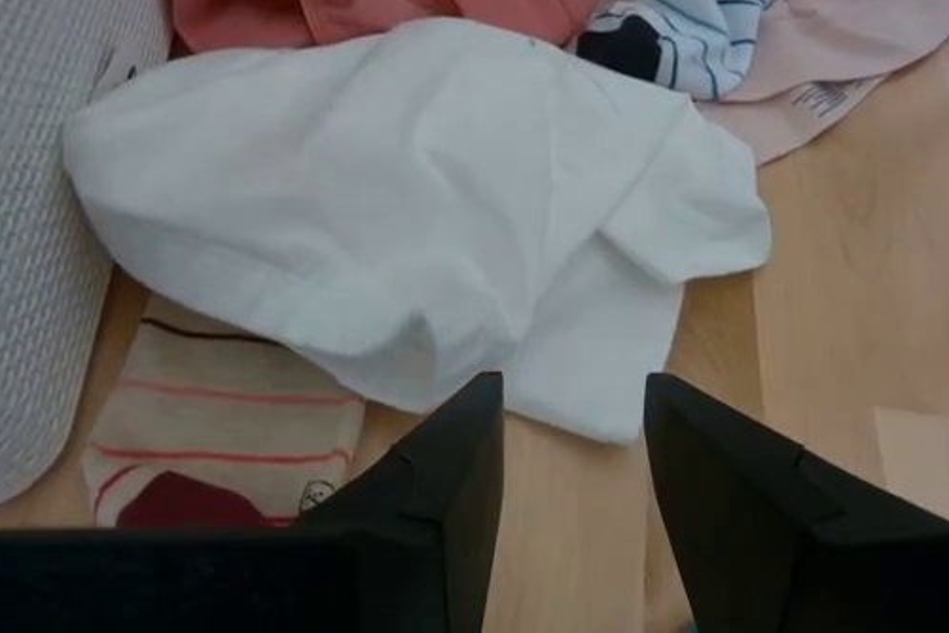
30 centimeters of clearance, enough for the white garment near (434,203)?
yes
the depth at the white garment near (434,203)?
0.187 meters
